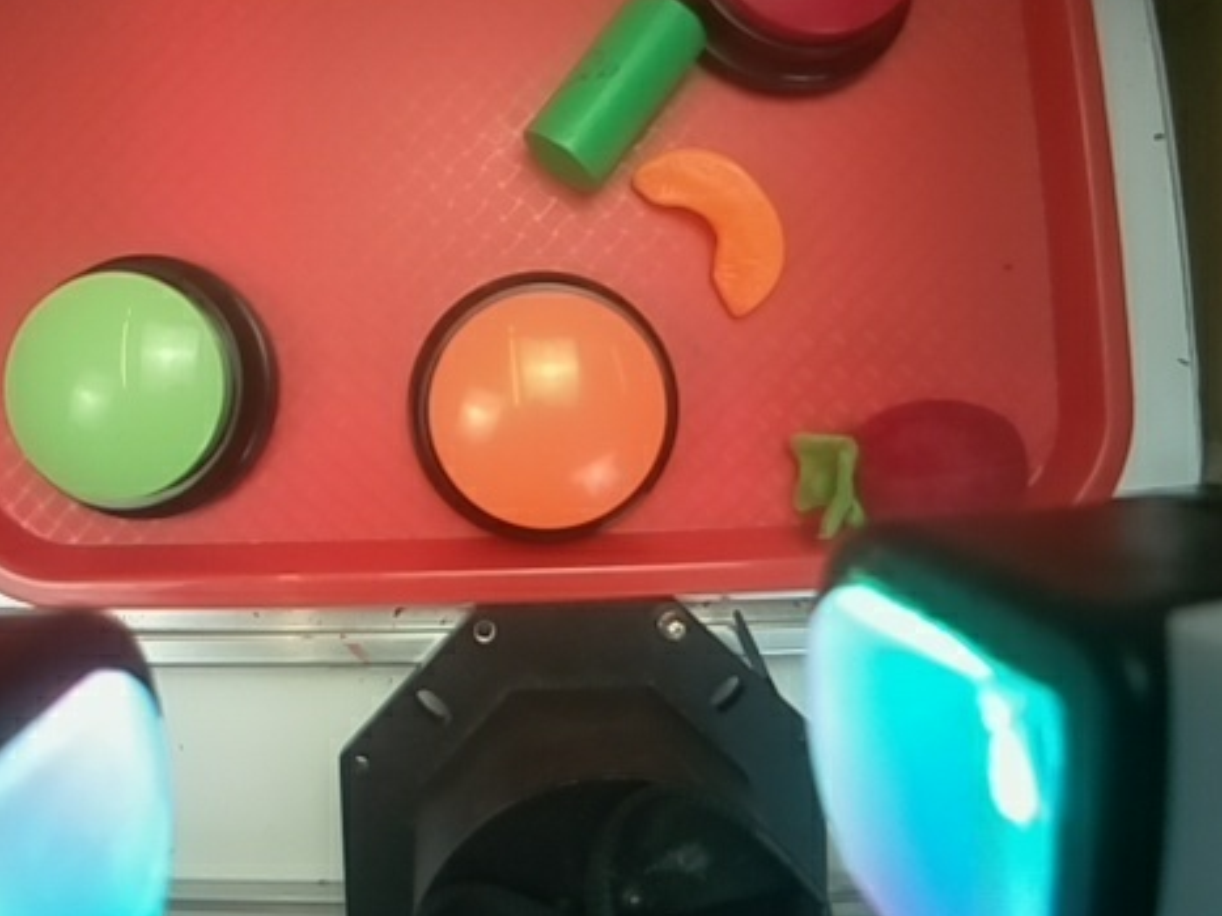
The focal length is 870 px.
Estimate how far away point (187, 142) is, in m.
0.302
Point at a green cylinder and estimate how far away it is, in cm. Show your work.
Location: (616, 85)
Opposite edges: (582, 60), (656, 119)
Apparent size = √((656 - 582)² + (119 - 60)²) = 95 px
Actual size ≈ 3.0 cm
Depth = focal length · actual size / apparent size = 870 · 3.0 / 95 = 27.5 cm
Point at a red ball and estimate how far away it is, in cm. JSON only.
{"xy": [948, 456], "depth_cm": 26.8}
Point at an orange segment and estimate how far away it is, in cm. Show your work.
Location: (720, 223)
Opposite edges: (668, 150), (773, 287)
Apparent size = √((773 - 668)² + (287 - 150)²) = 173 px
Actual size ≈ 5.7 cm
Depth = focal length · actual size / apparent size = 870 · 5.7 / 173 = 28.7 cm
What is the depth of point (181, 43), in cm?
30.5
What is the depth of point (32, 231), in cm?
30.0
